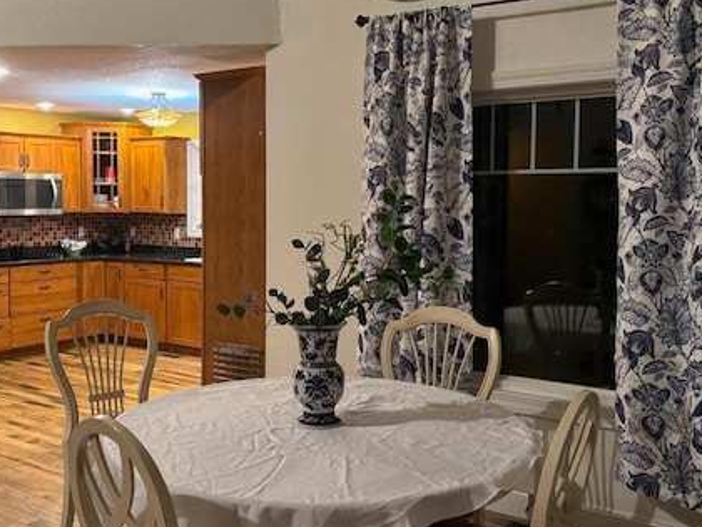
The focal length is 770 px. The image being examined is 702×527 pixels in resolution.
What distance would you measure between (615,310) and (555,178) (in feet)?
2.04

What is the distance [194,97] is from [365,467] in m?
5.01

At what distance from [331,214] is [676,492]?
1918 mm

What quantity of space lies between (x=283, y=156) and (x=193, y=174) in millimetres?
3643

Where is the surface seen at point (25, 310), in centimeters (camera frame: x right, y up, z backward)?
(-291, -42, -679)

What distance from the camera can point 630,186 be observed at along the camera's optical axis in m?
2.93

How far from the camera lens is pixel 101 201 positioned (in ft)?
24.7

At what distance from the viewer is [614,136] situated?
3.25 m

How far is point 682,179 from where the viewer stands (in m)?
2.87

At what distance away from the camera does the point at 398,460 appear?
77.6 inches

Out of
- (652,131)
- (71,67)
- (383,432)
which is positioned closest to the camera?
(383,432)

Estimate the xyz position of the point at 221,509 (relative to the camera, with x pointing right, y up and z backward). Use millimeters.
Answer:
(-289, -545, -1730)

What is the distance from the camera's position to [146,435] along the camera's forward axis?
213cm

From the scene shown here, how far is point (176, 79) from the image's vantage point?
5.25 m

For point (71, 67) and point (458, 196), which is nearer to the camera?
point (458, 196)

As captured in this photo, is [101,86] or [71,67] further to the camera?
[101,86]

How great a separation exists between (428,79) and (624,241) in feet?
3.49

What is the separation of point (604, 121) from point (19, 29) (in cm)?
285

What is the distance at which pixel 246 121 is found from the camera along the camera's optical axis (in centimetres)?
433

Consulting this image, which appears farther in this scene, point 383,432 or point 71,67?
point 71,67

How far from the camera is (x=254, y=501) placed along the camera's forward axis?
1.72 metres

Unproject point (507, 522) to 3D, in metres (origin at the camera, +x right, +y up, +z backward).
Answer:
(0.67, -1.11, -3.42)

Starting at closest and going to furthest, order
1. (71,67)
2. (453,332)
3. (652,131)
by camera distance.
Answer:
(652,131)
(453,332)
(71,67)
